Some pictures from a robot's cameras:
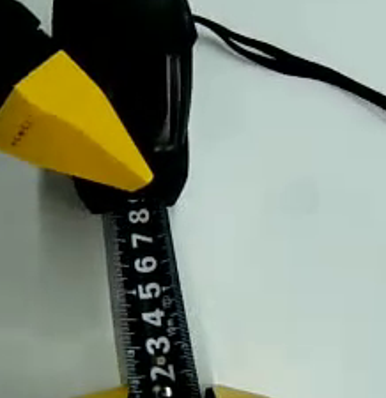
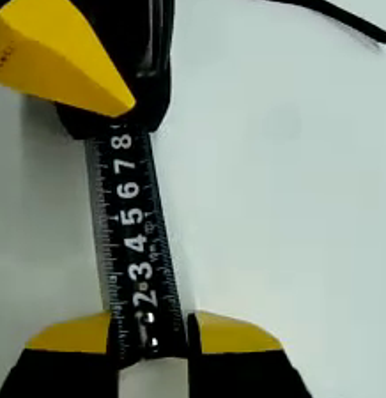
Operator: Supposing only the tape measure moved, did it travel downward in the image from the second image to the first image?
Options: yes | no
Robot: yes
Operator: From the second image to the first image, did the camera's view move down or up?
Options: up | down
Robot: up
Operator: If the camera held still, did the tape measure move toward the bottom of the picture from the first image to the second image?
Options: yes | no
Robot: no
